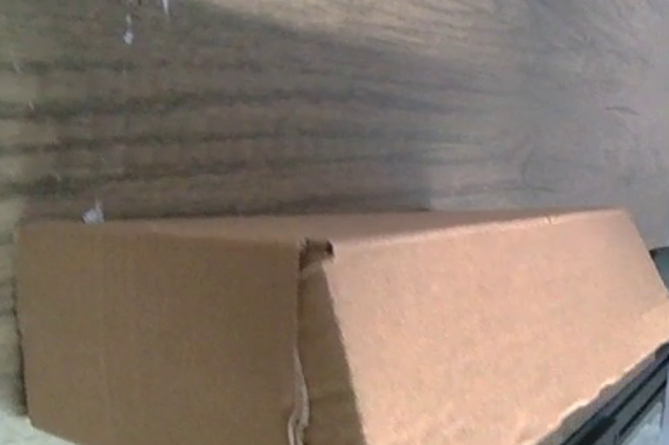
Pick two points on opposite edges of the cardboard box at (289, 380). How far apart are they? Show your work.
Real size ≈ 16.1 cm
Opposite edges: (27, 388), (626, 372)
Size in pixels = sqrt((626 - 27)^2 + (388 - 372)^2) = 599 px
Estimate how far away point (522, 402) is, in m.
0.15
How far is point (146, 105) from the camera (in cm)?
18.4
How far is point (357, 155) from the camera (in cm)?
26.3
